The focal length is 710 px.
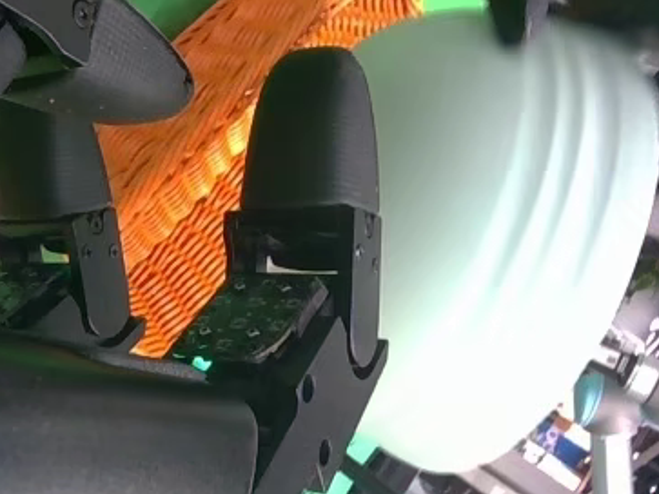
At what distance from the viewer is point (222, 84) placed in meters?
0.37

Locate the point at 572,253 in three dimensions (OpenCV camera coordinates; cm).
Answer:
(7.6, 0.2, 23.2)

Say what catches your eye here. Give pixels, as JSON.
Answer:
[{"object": "basket", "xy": [264, 59]}]

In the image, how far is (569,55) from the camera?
24.9cm

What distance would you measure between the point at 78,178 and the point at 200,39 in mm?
271

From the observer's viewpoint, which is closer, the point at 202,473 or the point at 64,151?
the point at 202,473

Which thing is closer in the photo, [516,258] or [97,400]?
[97,400]

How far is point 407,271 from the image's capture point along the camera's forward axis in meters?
0.23

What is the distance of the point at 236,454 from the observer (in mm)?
102

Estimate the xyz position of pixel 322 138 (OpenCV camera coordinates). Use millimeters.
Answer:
(-2, -24, 155)

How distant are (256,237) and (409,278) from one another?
0.09 metres

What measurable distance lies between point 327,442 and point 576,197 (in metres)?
0.13

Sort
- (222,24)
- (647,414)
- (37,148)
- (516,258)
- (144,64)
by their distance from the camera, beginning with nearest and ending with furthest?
(144,64)
(37,148)
(516,258)
(222,24)
(647,414)

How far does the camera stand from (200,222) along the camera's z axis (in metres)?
0.48

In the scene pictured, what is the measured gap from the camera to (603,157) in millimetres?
234

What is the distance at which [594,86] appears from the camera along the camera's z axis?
24.1 centimetres

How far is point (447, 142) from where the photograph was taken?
237 millimetres
